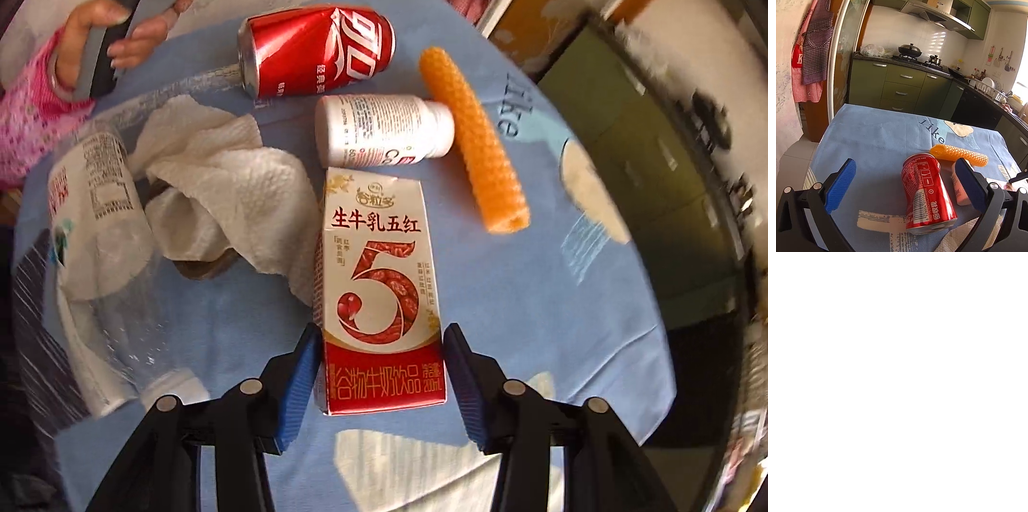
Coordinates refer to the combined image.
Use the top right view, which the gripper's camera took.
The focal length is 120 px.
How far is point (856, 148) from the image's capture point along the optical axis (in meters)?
0.220

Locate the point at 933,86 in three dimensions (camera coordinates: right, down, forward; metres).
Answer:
(0.409, -0.516, 1.485)

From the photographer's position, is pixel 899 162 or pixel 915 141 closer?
pixel 899 162

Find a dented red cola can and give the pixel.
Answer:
(928,194)

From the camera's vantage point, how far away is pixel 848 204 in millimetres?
135

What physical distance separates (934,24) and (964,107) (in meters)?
1.422

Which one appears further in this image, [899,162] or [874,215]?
[899,162]

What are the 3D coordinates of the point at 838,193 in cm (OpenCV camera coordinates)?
(-4.7, 5.0, 7.1)

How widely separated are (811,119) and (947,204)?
1135 millimetres

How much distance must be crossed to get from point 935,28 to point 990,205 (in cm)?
218.7

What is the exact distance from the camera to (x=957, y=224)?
135mm

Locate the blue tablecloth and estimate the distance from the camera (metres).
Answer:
(873, 138), 0.250 metres

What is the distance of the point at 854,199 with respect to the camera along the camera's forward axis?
0.474 feet

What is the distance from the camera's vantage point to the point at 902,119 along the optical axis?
32.4 centimetres

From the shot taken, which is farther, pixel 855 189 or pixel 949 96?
pixel 949 96

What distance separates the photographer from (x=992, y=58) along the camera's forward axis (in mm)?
1258

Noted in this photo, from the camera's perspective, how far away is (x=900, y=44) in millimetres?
1534

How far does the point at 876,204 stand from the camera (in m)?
0.148

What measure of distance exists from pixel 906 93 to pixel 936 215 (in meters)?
1.470
